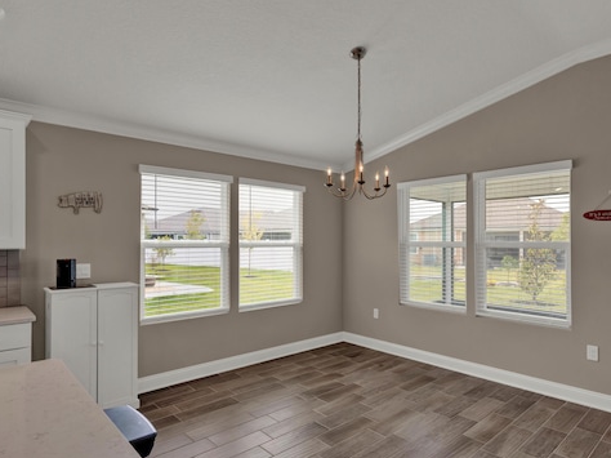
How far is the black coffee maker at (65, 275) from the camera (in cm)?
336.1
